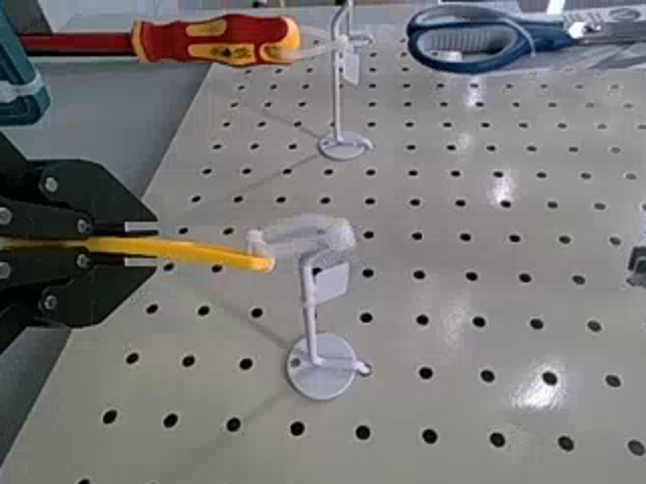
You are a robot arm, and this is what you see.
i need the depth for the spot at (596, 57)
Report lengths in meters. approx. 0.225 meters
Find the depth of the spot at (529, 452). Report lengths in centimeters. approx. 17.9 centimeters
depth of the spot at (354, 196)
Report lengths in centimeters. approx. 28.6 centimeters
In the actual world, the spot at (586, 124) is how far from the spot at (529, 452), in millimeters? approx. 257 millimeters
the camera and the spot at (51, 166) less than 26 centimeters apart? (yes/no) yes
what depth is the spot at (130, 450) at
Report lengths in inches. approx. 7.5 inches
